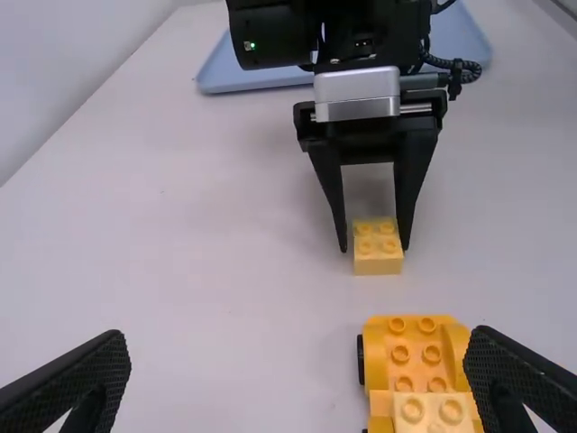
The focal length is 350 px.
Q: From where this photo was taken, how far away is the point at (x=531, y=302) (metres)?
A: 0.217 metres.
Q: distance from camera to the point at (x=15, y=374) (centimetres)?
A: 23.4 centimetres.
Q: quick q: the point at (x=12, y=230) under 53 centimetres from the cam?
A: Yes.
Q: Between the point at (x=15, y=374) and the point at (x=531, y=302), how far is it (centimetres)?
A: 33.9 centimetres.
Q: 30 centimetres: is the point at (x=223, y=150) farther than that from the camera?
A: Yes.
